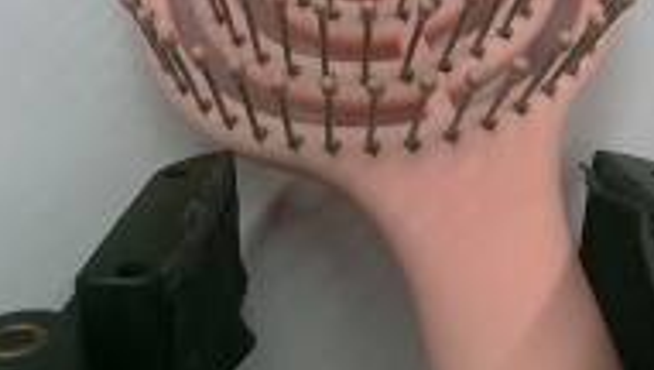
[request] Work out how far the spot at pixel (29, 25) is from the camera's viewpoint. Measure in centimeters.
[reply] 12.4
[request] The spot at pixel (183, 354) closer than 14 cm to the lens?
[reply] yes
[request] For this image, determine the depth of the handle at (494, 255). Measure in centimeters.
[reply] 7.8
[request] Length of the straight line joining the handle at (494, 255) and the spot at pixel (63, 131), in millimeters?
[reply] 72
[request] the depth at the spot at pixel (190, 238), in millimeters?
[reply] 74
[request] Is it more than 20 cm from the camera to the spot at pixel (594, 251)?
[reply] no
